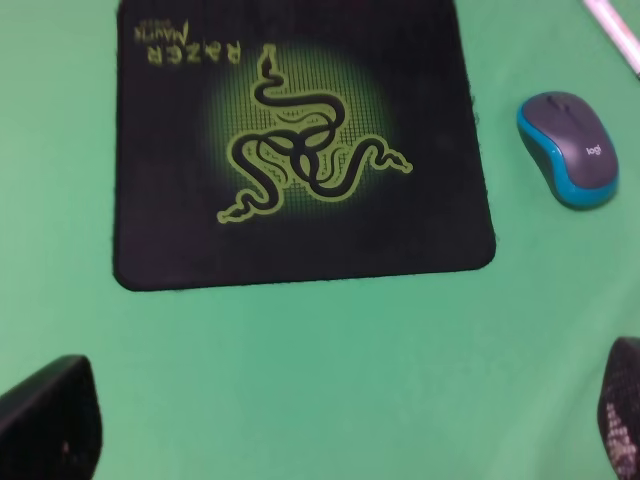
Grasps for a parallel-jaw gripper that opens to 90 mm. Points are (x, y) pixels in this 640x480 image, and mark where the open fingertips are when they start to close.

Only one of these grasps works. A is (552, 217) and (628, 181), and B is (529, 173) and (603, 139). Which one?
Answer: B

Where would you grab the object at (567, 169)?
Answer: [[539, 201], [621, 169]]

